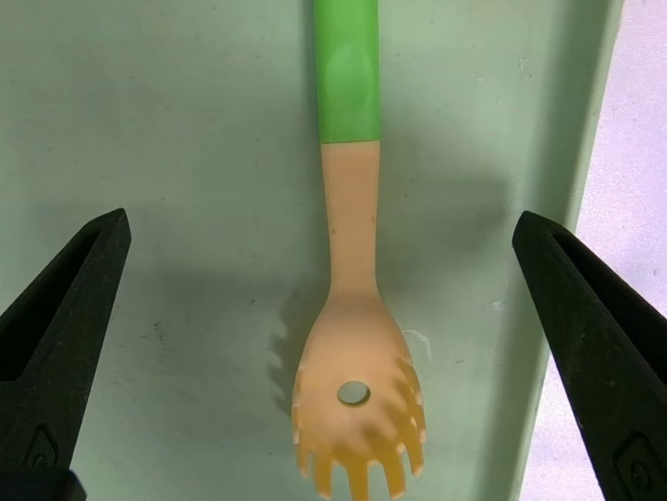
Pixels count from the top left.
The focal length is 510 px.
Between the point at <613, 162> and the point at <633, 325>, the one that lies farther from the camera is the point at <613, 162>.
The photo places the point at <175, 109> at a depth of 128mm.
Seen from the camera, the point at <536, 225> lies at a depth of 113mm.
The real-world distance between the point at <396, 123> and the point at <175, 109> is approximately 57mm.
